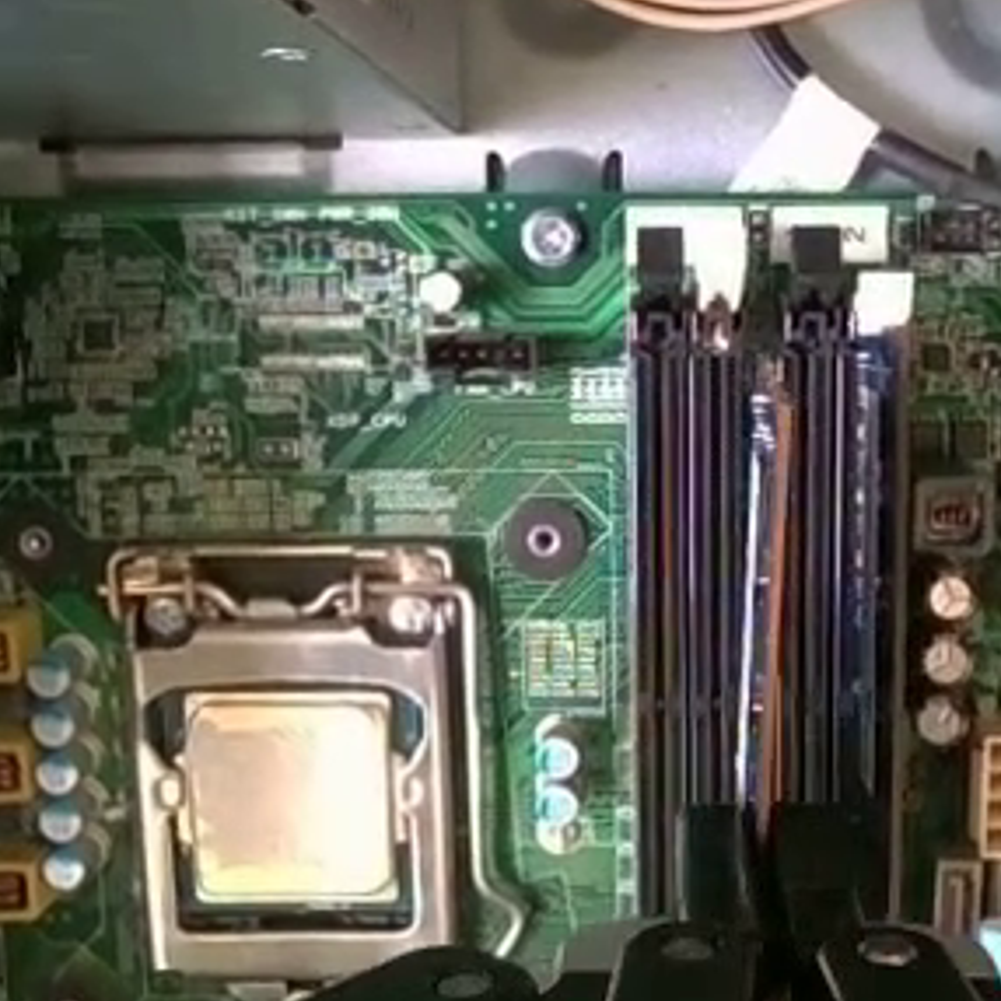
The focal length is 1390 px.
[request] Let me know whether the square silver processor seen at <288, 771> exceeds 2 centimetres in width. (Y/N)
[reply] Y
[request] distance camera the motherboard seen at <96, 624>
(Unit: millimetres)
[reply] 204
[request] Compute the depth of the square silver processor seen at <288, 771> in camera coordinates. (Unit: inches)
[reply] 8.0
